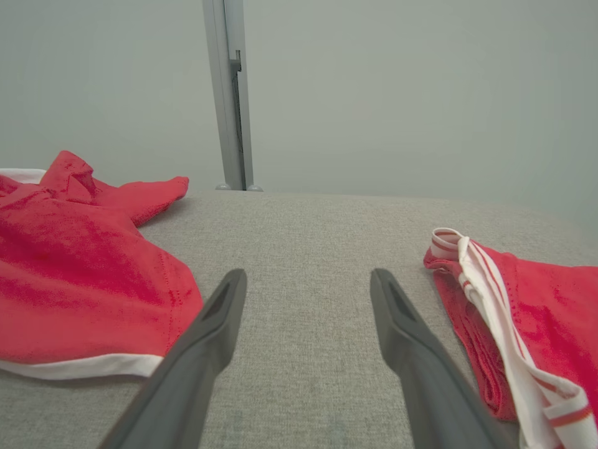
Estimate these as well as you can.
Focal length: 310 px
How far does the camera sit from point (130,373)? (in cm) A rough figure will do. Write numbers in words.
Fifteen centimetres
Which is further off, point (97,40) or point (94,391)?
Point (97,40)
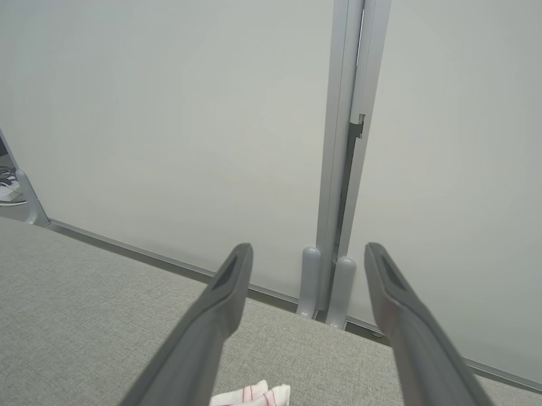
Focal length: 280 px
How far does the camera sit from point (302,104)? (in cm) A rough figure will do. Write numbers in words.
Forty-six centimetres
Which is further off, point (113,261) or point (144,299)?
Point (113,261)
